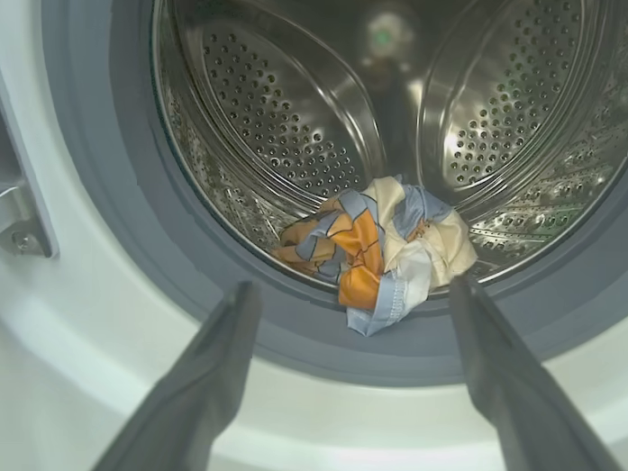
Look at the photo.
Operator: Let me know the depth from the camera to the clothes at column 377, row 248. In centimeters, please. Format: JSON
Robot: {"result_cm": 30.9}
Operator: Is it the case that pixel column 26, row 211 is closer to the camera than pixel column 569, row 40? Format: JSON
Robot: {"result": true}
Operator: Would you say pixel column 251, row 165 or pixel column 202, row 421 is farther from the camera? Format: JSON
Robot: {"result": "pixel column 251, row 165"}
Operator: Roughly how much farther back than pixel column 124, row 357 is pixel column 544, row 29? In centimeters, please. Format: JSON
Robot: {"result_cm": 18.8}
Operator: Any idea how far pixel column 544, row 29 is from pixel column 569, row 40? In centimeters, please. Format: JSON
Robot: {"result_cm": 3.2}
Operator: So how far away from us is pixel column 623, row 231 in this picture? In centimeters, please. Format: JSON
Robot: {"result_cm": 23.6}
